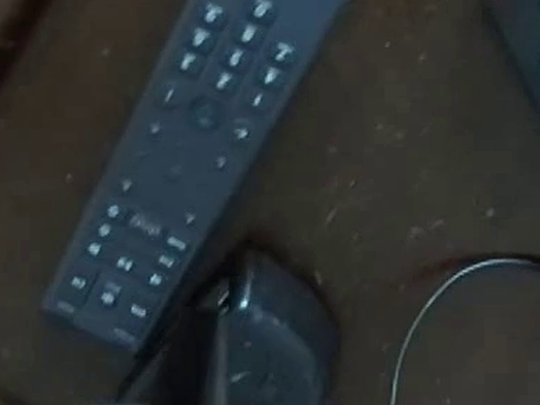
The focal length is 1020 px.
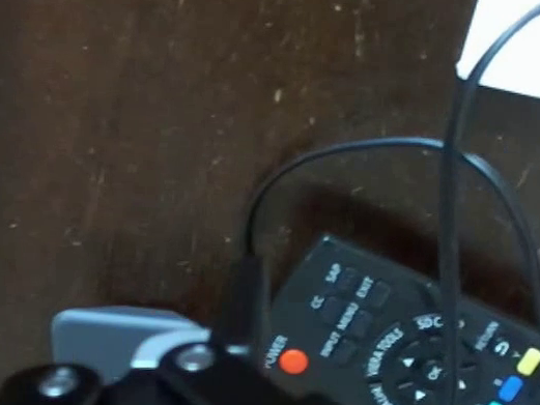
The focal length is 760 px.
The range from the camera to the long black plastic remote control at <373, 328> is 22.6 cm.
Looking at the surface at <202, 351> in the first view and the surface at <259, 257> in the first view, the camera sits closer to the surface at <202, 351> in the first view.
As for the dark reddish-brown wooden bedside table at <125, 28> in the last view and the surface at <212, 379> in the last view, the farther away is the dark reddish-brown wooden bedside table at <125, 28> in the last view.
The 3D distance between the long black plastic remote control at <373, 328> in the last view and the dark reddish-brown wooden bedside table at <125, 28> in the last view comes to 11.4 cm.
